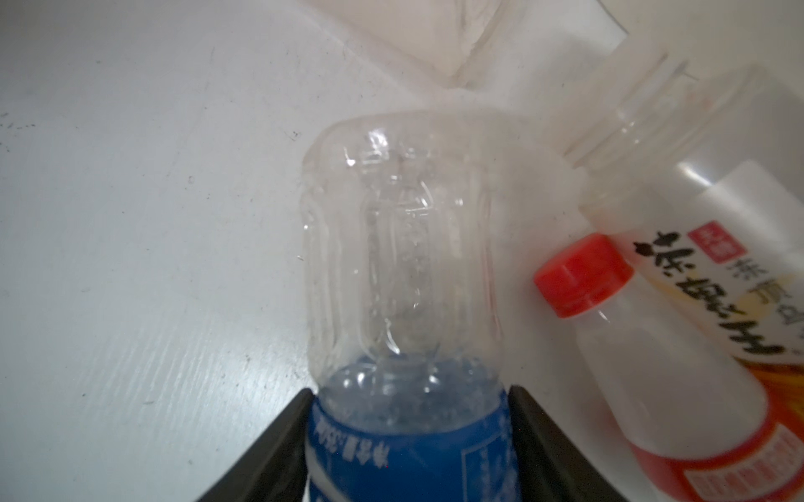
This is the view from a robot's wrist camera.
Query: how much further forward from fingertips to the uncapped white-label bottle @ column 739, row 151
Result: 13 millimeters
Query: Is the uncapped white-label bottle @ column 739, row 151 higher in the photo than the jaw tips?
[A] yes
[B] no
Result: [A] yes
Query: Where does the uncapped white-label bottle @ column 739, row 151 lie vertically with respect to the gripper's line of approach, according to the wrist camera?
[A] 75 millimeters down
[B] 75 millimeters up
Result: [B] 75 millimeters up
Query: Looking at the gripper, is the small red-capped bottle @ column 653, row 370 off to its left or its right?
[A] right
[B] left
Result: [A] right
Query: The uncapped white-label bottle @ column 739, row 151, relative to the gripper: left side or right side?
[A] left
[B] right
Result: [B] right
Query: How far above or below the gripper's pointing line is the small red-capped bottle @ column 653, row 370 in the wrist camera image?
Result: 14 millimeters up
